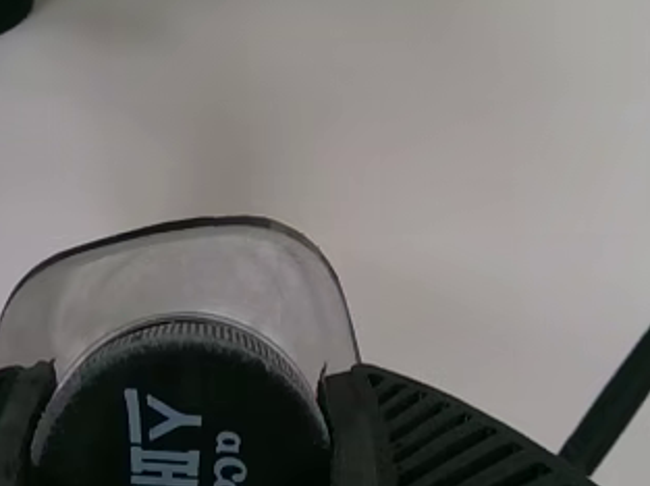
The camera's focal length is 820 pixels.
Need to know the nearer one: the surface at (339, 15) or the surface at (7, 250). Looks like the surface at (7, 250).
Based on this photo, what's the distance between the surface at (256, 360) and the surface at (306, 104)? Roughly is fine. 284 millimeters or so.
dist the surface at (7, 250) to the surface at (414, 160)? Roughly is fine. About 181 millimeters.
At what distance from the camera does the surface at (570, 160) appear? Roughly is fine. That's 396 millimeters.
Guess how far the surface at (256, 360) is from the lens. Roughly is fine. 95 millimeters, roughly.
Looking at this photo, what's the depth of the surface at (306, 104)? Roughly is fine. Estimated at 369 millimeters.
Give the depth of the surface at (414, 160) relative to the camera. Roughly is fine. The depth is 377 millimeters.
How far apart are the surface at (34, 48) and the surface at (570, 160) in real space, point to point? Roughly is fine. Roughly 245 millimeters.
